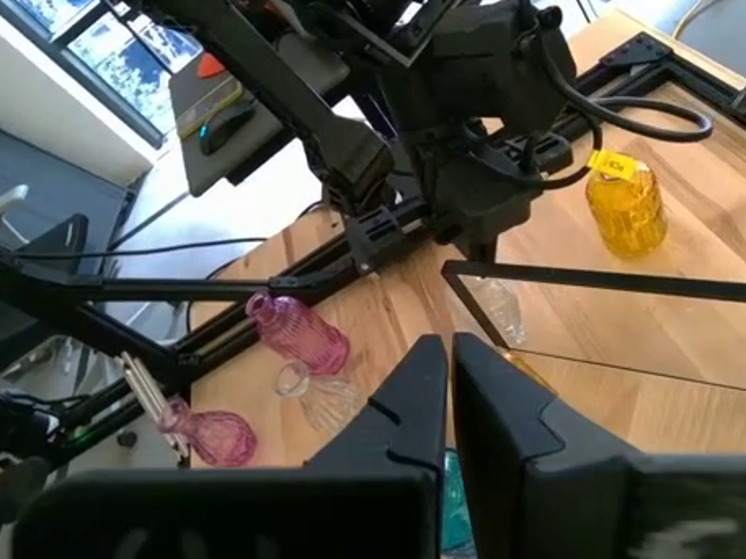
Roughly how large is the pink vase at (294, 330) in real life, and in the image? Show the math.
Actual span ~ 13.1 cm
Opposite edges: (248, 300), (344, 364)
Span in the image = sqrt((344 - 248)**2 + (364 - 300)**2) = 115 px
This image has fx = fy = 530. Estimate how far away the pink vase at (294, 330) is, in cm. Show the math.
Depth = focal length * actual span / span in the image = 530 * 13.1 / 115 = 60.4 cm
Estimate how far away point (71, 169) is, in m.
3.206
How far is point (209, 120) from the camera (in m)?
1.017
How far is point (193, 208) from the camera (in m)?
2.796
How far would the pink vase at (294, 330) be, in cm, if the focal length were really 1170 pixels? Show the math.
Depth = focal length * actual span / span in the image = 1170 * 13.1 / 115 = 133.3 cm
